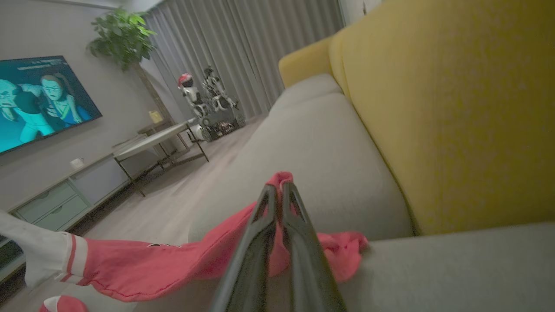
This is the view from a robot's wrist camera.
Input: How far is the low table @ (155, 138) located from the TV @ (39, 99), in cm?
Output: 126
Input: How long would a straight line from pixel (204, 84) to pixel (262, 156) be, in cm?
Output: 308
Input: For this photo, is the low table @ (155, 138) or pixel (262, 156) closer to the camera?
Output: pixel (262, 156)
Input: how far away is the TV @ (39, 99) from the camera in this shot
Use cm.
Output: 194
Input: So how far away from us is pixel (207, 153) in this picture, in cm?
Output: 270
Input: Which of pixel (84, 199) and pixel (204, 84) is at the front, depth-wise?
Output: pixel (84, 199)
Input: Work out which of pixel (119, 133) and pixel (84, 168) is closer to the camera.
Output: pixel (84, 168)
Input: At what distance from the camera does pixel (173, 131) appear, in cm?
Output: 207
